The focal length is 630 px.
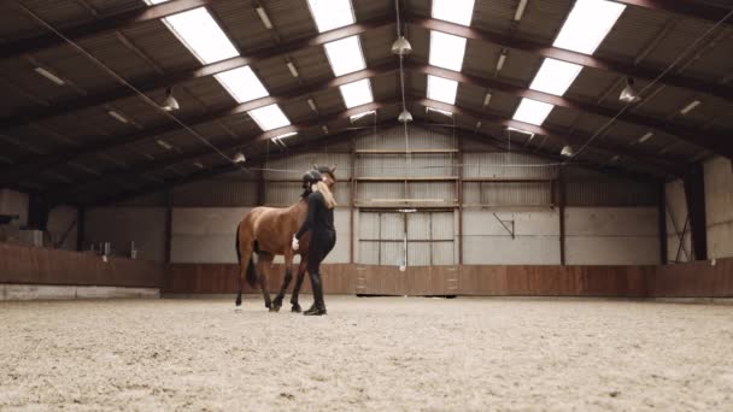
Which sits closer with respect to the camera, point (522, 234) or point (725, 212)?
point (725, 212)

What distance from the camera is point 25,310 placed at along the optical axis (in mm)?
10727

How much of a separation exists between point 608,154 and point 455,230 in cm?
731

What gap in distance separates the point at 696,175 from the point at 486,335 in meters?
22.2

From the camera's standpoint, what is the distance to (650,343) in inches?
176

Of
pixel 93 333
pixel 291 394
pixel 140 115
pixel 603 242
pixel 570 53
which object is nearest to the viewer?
pixel 291 394

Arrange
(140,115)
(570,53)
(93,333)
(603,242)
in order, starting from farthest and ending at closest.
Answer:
(603,242) → (140,115) → (570,53) → (93,333)

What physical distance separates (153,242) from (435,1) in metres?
18.8

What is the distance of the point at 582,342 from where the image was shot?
4.53 meters

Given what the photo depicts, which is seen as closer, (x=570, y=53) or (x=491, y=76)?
(x=570, y=53)

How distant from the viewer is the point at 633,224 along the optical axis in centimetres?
2814

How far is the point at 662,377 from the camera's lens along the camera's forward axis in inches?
112

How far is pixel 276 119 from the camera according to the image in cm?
2561

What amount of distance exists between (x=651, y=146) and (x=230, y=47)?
1626cm

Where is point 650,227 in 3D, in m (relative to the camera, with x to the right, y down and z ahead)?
(12.59, 0.94, 28.03)

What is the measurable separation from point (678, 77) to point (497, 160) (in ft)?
40.8

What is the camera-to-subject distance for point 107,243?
27734mm

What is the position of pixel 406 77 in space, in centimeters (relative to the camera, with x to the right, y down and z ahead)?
(160, -507, 2498)

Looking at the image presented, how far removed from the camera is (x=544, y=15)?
16.1 metres

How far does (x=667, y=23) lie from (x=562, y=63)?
169 inches

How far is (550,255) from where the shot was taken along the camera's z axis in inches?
1123

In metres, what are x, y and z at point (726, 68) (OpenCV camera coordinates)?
(9.20, -3.53, 16.16)

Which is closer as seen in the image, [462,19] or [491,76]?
[462,19]
